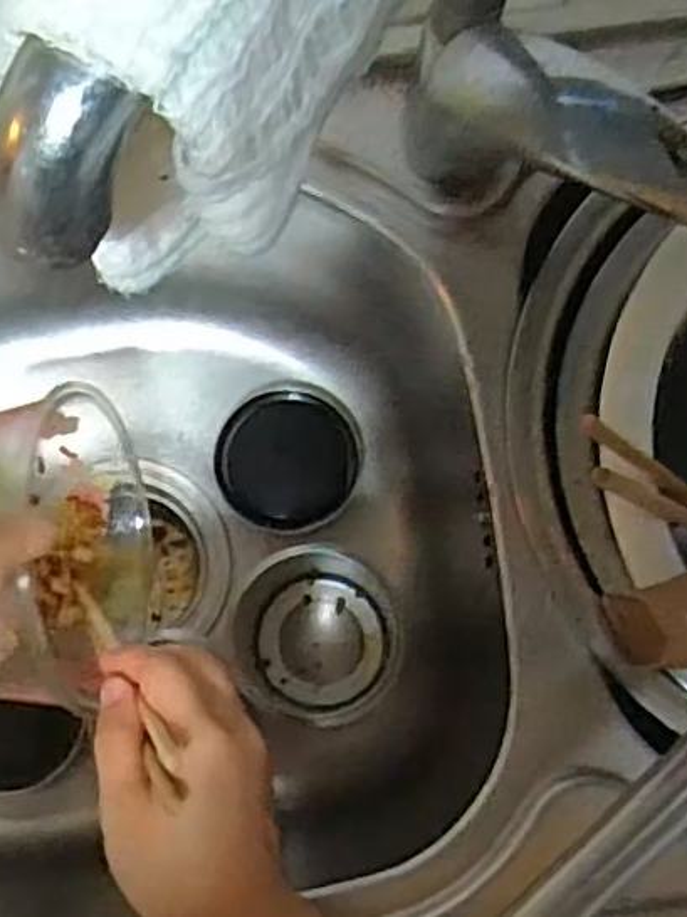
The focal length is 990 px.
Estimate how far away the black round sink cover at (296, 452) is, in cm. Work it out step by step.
Edge pixels: (213, 460), (360, 460)
True size ≈ 9.2 cm
Size in pixels = 360 - 213 = 147 px
Distance = focal length * true size / size in pixels = 990 * 9.2 / 147 = 62.0 cm
